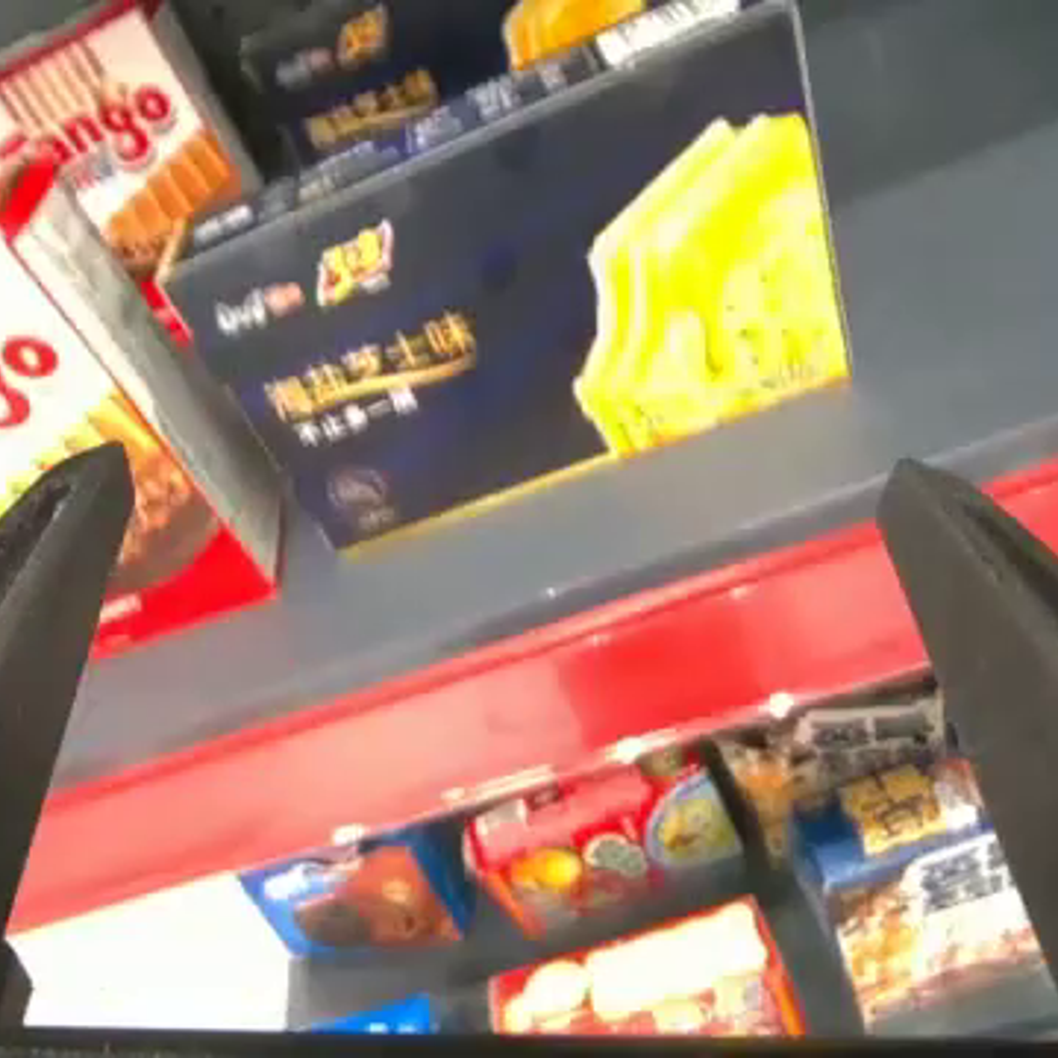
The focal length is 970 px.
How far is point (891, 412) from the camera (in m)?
0.251
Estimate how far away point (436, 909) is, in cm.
60.3
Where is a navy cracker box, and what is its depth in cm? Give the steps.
Position in the image: (524, 292)
Edges: (231, 387), (814, 168)
Size in the image = sqrt((814 - 231)^2 + (387 - 168)^2) = 623 px
Real size: about 15.2 cm
Depth = focal length * real size / size in the image = 970 * 15.2 / 623 = 23.7 cm
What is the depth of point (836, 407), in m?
0.259
